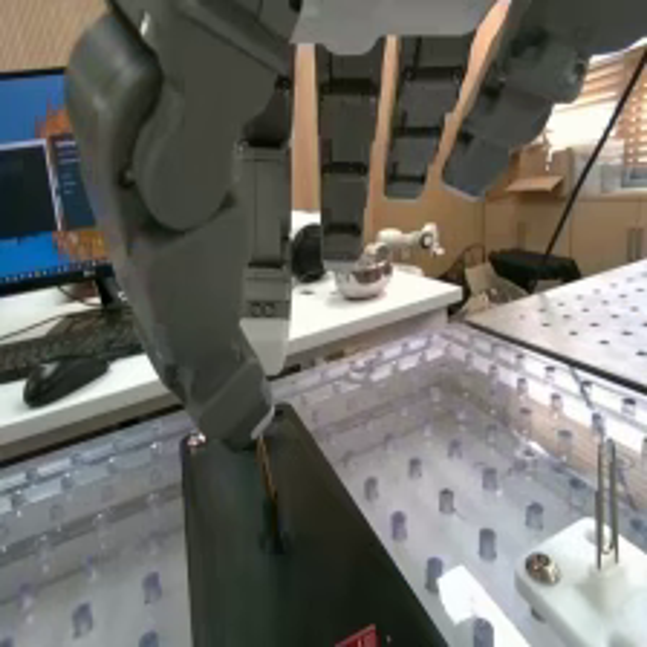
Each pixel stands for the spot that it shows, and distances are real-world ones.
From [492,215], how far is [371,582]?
3.39 metres

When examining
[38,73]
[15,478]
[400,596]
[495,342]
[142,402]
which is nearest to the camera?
[400,596]

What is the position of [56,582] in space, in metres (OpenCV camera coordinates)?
(-0.117, 0.084, 0.169)

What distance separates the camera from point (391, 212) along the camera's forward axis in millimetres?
2788

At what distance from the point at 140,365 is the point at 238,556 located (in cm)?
51.8

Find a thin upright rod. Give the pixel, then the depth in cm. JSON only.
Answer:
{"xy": [270, 483], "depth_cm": 14.9}

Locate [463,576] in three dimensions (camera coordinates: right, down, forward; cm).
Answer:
(4.9, 6.9, 14.1)

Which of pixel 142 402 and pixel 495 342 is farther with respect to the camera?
pixel 142 402

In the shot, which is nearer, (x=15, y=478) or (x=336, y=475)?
(x=336, y=475)

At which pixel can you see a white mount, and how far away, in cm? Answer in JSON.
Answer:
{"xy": [584, 599], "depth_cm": 11.8}

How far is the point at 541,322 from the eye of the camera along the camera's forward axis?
0.34m

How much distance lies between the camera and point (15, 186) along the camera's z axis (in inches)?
30.88

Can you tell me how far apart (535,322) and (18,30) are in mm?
2721

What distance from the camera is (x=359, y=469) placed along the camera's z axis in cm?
20.5

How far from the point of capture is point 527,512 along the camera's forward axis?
16.2 centimetres

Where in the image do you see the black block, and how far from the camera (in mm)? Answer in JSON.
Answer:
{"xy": [324, 579], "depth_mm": 136}

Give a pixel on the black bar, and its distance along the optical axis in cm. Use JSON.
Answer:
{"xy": [296, 541], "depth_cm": 15.3}

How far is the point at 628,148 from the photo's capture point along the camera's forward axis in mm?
2386

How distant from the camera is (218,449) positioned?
8.62 inches

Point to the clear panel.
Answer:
(411, 506)

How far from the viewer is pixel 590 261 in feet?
8.30

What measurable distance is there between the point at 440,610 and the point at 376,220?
268.7 centimetres
